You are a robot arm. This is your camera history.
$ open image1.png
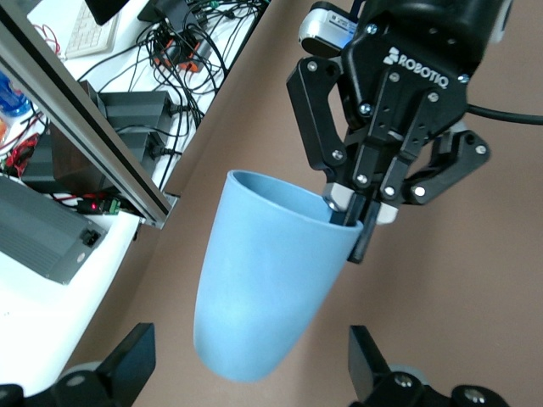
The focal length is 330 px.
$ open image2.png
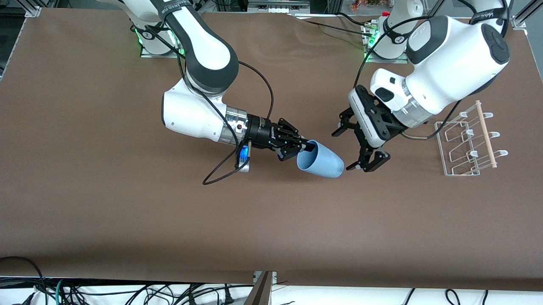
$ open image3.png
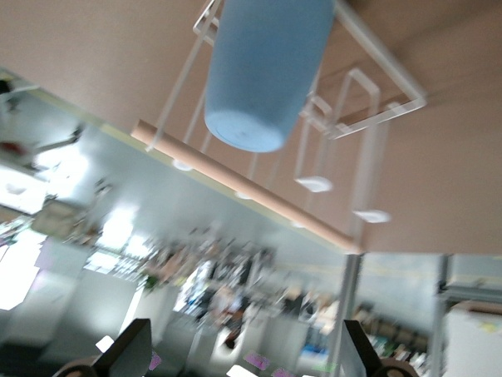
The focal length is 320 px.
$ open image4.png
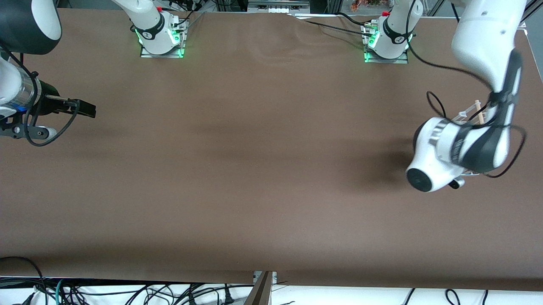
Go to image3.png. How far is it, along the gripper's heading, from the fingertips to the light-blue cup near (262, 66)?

approx. 58 mm

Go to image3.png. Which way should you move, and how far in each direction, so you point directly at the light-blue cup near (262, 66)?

right: 6 mm and up: 147 mm

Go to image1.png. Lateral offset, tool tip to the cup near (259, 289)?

right: 2 mm

